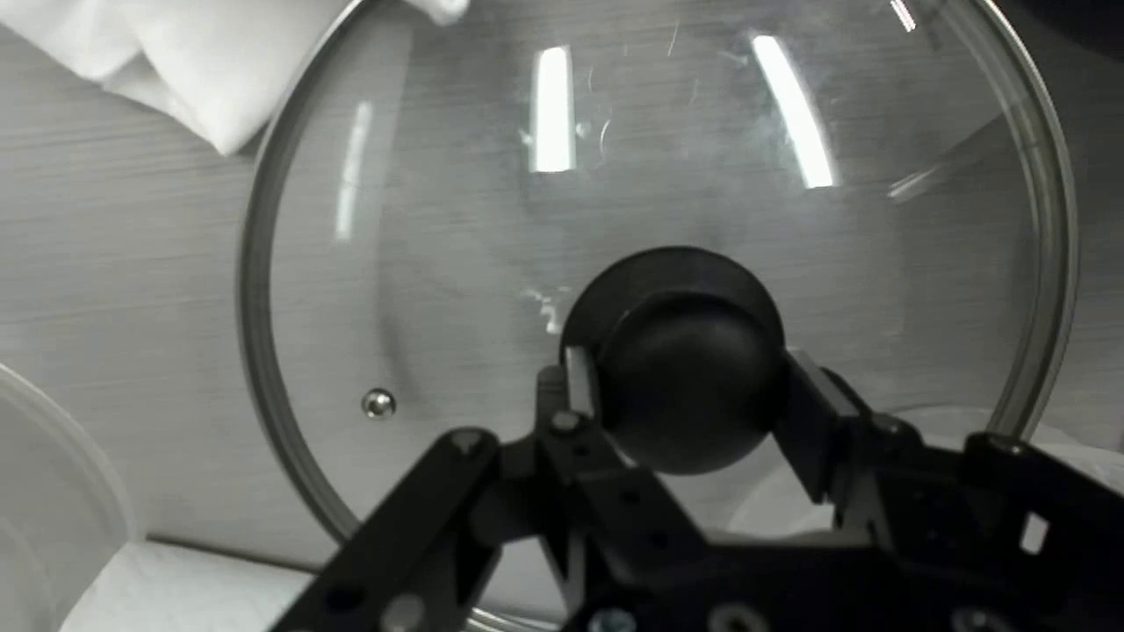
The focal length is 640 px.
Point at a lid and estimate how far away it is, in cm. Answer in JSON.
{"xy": [817, 137], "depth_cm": 27.6}
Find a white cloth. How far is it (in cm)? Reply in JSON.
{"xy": [200, 58], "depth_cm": 22.7}
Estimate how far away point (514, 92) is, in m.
0.267
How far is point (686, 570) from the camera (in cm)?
8.3
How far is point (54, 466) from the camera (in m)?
0.351
